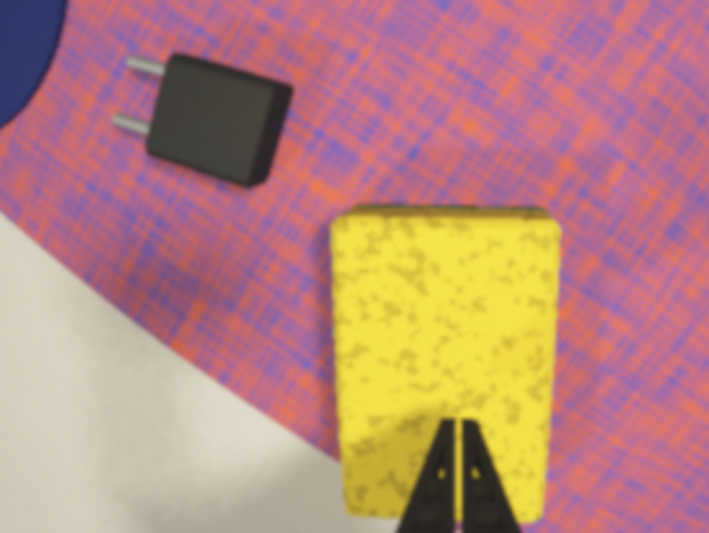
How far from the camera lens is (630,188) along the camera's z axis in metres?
0.189

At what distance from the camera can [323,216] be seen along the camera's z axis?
20.8 centimetres

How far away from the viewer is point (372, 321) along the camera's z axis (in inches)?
7.17

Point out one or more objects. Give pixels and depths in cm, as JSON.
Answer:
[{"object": "sponge", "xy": [444, 344], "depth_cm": 18.0}, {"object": "plug", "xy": [213, 119], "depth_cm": 18.6}]

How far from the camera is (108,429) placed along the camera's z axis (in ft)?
0.806

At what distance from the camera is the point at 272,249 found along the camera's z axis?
0.214 metres

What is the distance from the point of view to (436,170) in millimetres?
199
